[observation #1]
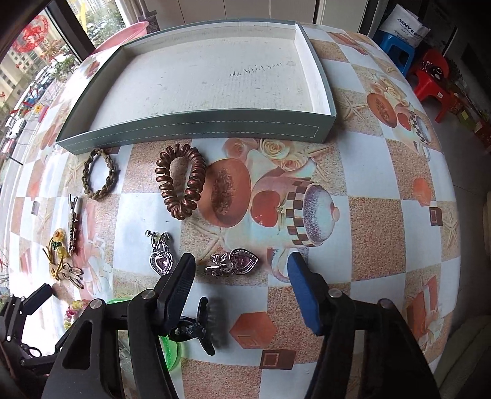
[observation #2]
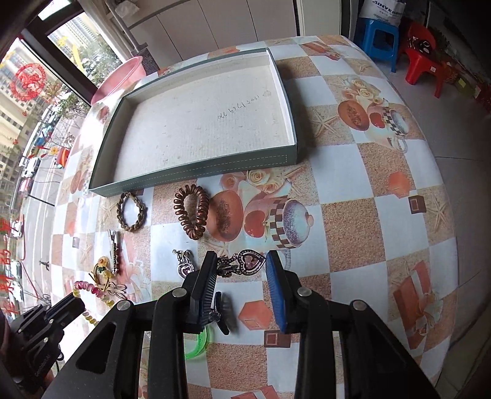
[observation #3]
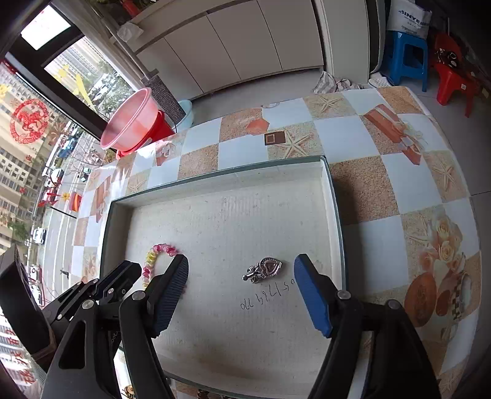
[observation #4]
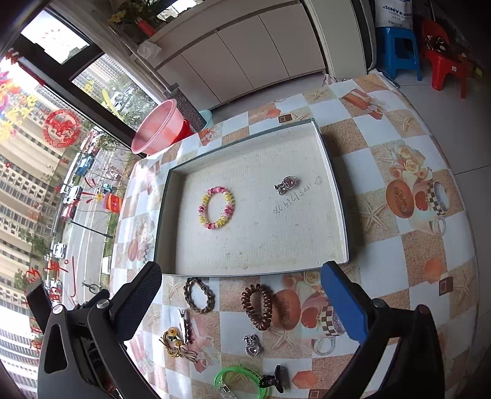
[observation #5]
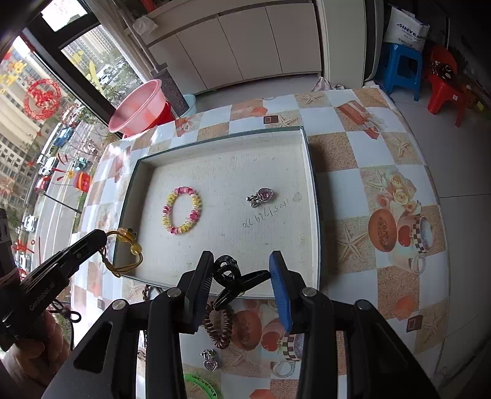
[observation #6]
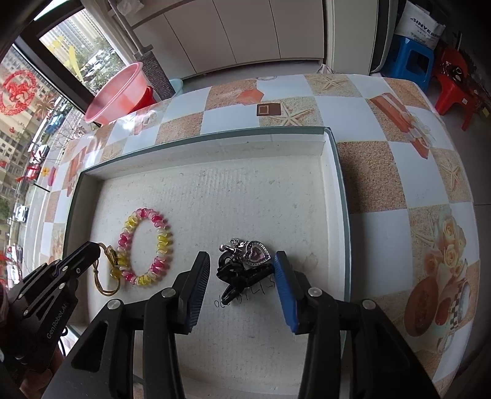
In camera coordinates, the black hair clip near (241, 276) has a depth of 0.12 metres.
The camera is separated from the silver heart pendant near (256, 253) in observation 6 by 0.13 metres.
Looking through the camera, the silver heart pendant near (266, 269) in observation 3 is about 0.16 metres away.
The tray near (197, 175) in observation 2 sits 0.21 metres from the camera.
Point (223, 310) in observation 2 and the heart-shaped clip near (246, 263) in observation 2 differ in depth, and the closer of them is the heart-shaped clip near (246, 263) in observation 2.
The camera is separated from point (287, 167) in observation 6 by 0.15 metres.
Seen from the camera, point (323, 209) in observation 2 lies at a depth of 0.17 metres.
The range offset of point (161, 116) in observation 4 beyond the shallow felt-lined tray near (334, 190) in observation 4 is 0.84 metres.
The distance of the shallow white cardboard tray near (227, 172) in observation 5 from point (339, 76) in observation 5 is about 1.22 metres.
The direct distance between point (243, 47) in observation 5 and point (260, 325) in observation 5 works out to 1.37 metres.
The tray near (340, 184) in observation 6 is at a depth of 0.11 metres.
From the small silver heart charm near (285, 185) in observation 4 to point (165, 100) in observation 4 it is 1.43 metres.
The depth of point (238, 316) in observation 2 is 0.16 metres.
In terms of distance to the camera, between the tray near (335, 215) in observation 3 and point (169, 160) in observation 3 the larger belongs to point (169, 160) in observation 3.
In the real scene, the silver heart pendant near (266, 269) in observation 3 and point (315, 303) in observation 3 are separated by 0.08 metres, point to point.
